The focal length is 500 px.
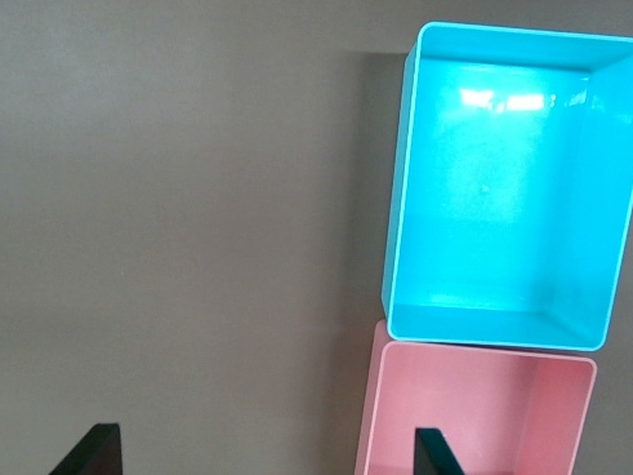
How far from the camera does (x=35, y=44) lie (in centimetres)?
56.3

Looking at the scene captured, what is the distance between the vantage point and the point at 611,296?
53.4 centimetres

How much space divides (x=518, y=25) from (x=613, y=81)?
121mm

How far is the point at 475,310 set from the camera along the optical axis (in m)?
0.632

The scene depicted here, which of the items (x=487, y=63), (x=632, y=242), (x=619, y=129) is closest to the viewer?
(x=619, y=129)

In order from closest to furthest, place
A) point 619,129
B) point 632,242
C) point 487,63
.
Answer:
point 619,129, point 487,63, point 632,242

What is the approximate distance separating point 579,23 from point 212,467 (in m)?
0.716

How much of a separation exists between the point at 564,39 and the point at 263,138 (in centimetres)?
32.9

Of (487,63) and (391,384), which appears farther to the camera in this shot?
(391,384)

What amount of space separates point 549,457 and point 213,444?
0.428 metres

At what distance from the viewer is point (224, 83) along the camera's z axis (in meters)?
0.578

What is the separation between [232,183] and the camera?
598mm

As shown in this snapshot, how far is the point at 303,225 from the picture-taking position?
61.0cm

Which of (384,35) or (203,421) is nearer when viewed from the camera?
(384,35)

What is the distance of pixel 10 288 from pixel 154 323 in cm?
18.3

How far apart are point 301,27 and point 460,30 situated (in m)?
0.180

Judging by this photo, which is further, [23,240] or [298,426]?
[298,426]

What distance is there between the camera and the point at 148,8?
56.1 cm

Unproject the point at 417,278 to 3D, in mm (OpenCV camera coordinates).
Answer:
(126, 51, 629)

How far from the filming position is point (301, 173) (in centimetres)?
59.9

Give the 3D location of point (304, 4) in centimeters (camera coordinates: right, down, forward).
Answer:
(-1.3, -26.1, 56.7)

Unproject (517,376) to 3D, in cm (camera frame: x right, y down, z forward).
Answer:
(26.4, 18.2, 65.2)

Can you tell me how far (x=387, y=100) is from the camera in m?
0.588
